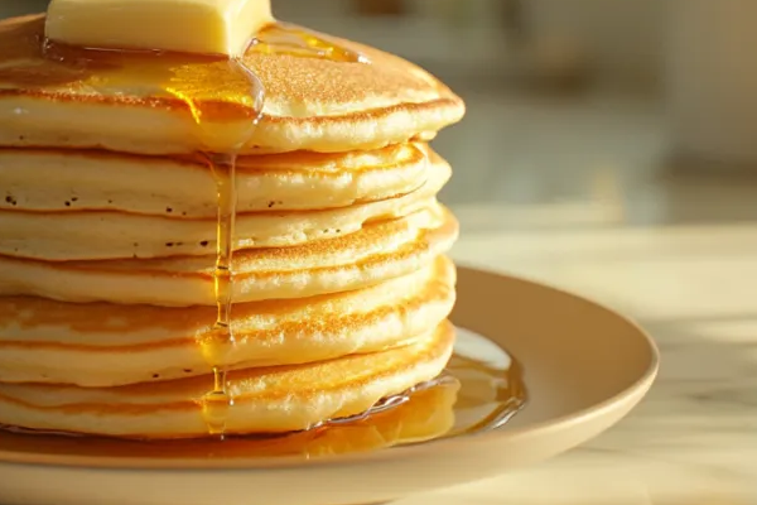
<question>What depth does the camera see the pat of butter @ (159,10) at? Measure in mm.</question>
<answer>600 millimetres</answer>
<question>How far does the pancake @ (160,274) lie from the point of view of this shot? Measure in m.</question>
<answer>0.583 metres</answer>
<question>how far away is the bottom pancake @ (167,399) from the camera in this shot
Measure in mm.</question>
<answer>584 millimetres</answer>
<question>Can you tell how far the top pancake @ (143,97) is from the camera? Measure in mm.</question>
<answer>581 millimetres</answer>
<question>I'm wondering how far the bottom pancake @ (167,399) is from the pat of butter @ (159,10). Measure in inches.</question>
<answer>3.4 inches</answer>
